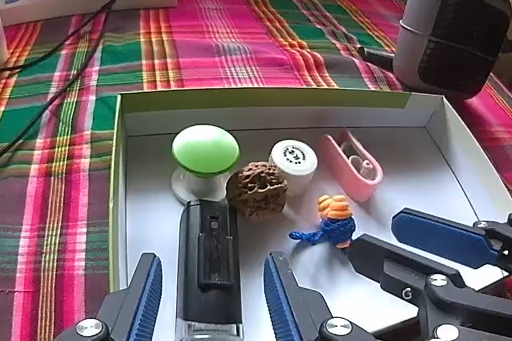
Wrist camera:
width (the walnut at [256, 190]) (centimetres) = 3
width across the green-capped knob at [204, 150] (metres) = 0.03
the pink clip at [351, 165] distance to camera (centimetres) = 19
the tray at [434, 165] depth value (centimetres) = 22
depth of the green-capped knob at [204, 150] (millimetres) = 166
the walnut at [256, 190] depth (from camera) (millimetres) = 162
